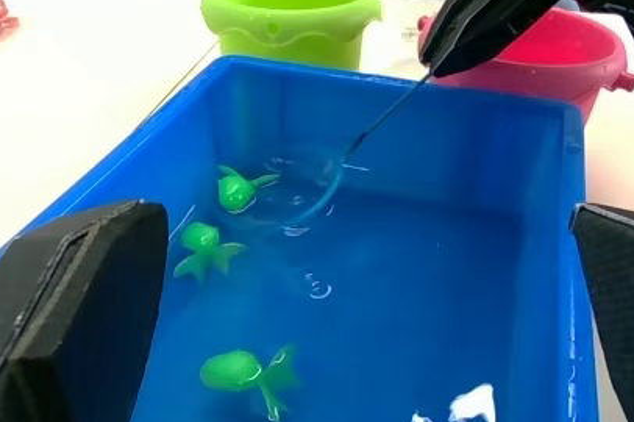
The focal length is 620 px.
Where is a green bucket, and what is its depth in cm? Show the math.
Pixel: (263, 13)
Endpoints: (202, 0), (367, 22)
Span in the image = √((367 - 202)² + (22 - 0)²) = 166 px
True span ≈ 10.3 cm
Depth = focal length × true span / span in the image = 620 × 10.3 / 166 = 38.5 cm
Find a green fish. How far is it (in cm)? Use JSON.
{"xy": [235, 371], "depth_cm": 22.7}
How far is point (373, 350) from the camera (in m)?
0.253
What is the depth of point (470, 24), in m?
0.270
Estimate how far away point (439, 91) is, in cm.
28.0
